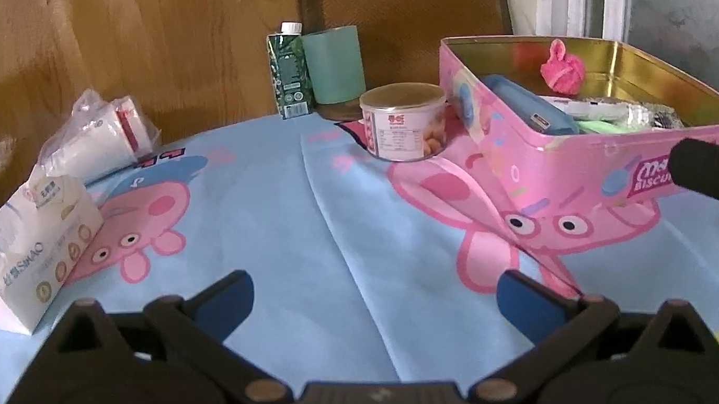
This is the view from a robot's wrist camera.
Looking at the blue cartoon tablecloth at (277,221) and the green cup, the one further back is the green cup.
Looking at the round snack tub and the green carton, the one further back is the green carton.
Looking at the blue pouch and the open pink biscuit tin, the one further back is the blue pouch.
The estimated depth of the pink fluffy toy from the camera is 45.2 centimeters.
